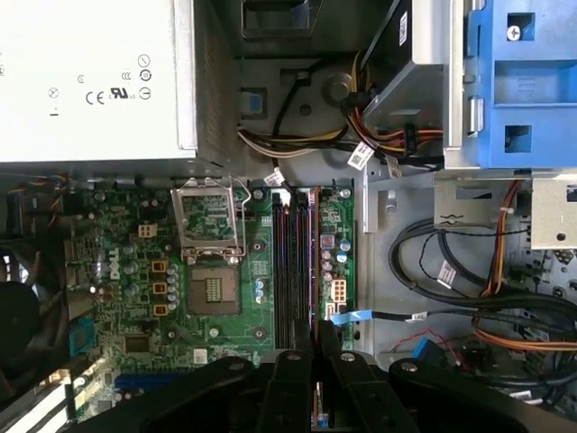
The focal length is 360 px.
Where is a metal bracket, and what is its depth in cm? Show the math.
Location: (231, 248)
Opposite edges: (176, 220), (244, 220)
Size in the image = 244 - 176 = 68 px
True size: about 5.4 cm
Depth = focal length * true size / size in the image = 360 * 5.4 / 68 = 28.6 cm
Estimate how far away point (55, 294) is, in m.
0.241
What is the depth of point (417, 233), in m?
0.299
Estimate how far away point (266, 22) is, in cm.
15.3
